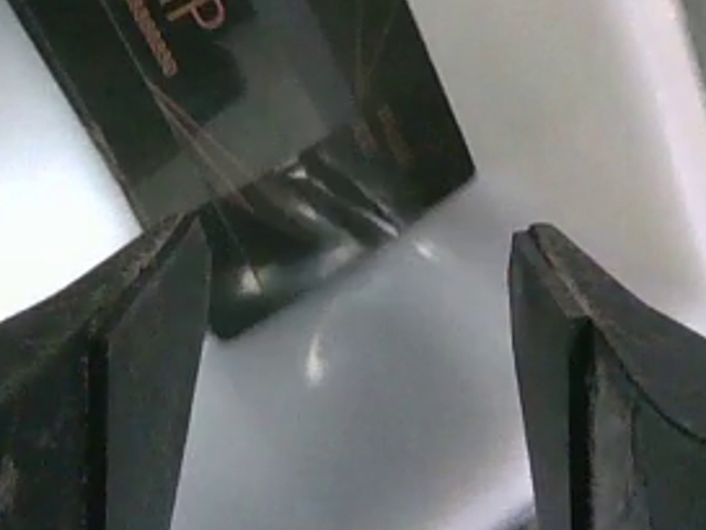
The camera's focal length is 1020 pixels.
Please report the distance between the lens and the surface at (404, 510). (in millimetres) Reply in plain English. Measured from the camera, the surface at (404, 510) is 164 mm away.
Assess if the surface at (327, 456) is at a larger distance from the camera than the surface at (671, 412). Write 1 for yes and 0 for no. 1
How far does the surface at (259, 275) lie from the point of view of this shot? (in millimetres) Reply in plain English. From the lens, the surface at (259, 275) is about 211 mm away.
